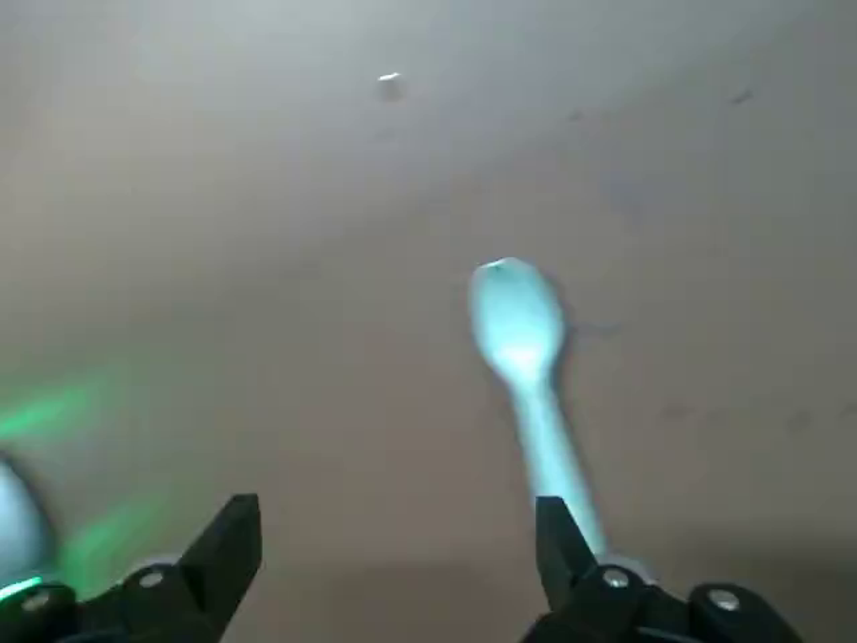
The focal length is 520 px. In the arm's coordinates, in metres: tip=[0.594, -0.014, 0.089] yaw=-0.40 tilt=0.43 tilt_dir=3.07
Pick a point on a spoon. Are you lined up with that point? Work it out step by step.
Spoon: pixel (516, 314)
Spot straight below the gripper: (488, 401)
Offset right in the picture ≈ 0.011 m
Offset up in the picture ≈ 0.041 m
Picture right, in the arm's axes = (cos(yaw), sin(yaw)) = (cos(-0.40), sin(-0.40)) = (0.921, -0.389)
Picture up, in the arm's axes = (-sin(yaw), cos(yaw)) = (0.389, 0.921)
Move = offset right × picture right + offset up × picture up = 0.011 × (0.921, -0.389) + 0.041 × (0.389, 0.921) = (0.026, 0.033) m
Goal = tip + move = (0.594, -0.014) + (0.026, 0.033) = (0.620, 0.019) m
Length of the move = √(0.026² + 0.033²) = 0.042 m
Lined up (within 0.02 m)? 0.042 ≥ 0.02, so no
